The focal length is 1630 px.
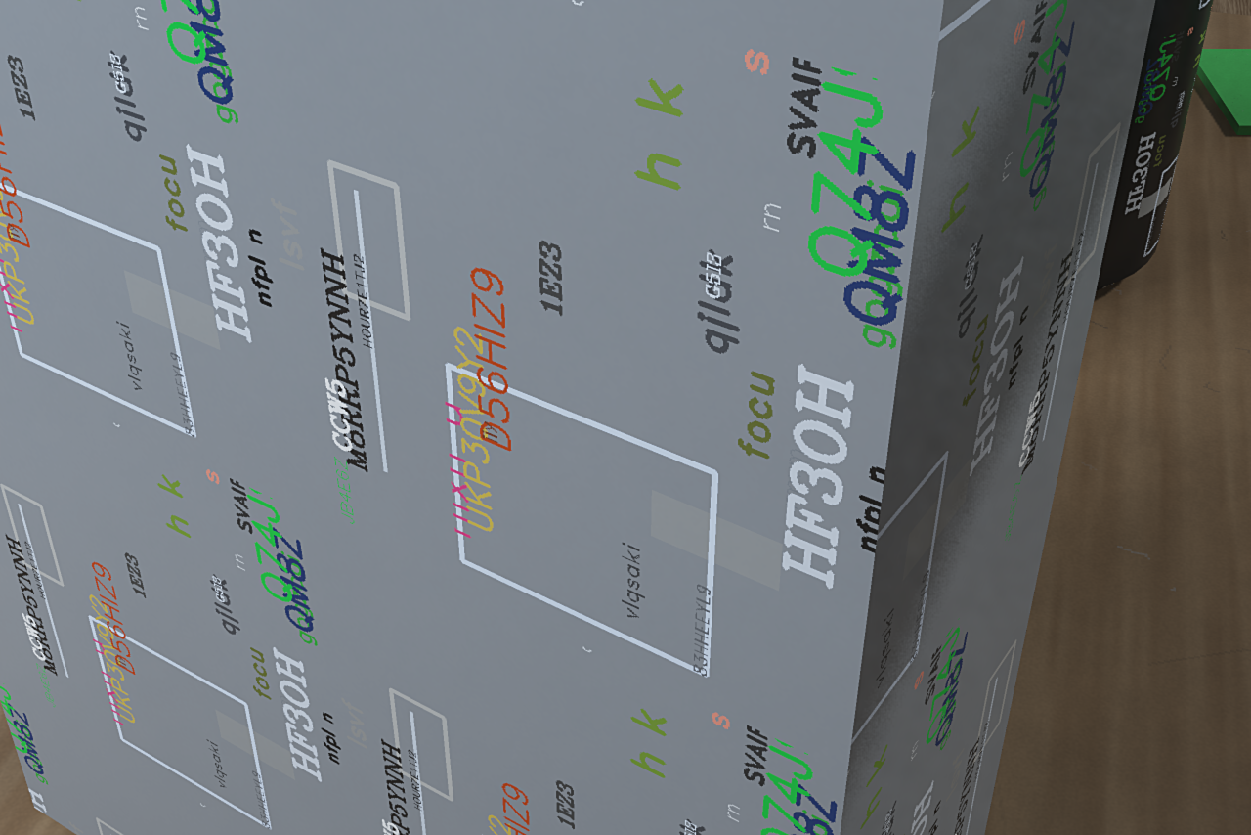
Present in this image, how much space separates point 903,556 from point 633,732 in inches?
1.79

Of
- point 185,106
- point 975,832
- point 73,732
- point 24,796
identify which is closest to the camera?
point 185,106

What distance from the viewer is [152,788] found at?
28.0cm

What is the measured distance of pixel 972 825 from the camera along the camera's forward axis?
0.809 ft

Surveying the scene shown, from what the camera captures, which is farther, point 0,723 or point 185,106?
point 0,723

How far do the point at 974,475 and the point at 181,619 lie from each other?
0.125 meters

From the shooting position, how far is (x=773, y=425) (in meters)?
0.156

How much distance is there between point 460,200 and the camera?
6.47 inches

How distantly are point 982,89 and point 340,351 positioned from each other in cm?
8.3

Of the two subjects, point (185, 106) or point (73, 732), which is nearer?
point (185, 106)

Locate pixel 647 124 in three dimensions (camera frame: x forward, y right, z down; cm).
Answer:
(14.6, 0.2, -2.6)

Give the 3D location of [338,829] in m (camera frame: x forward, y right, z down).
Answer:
(0.249, -0.044, 0.063)

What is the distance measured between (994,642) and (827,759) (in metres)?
0.049

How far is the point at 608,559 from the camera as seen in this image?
0.590 feet

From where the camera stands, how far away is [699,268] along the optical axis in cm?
15.1

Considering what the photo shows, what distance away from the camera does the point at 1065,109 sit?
16.1cm

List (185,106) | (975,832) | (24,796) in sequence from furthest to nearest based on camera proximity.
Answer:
(24,796), (975,832), (185,106)

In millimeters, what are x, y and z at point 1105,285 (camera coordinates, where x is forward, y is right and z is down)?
(465, 137, -38)

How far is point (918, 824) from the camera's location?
21.4 centimetres

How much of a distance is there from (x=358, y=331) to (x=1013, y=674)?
0.359ft

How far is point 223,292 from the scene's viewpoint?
19.6 cm

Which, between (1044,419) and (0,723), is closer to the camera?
(1044,419)

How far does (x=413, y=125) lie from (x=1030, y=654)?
0.233 metres
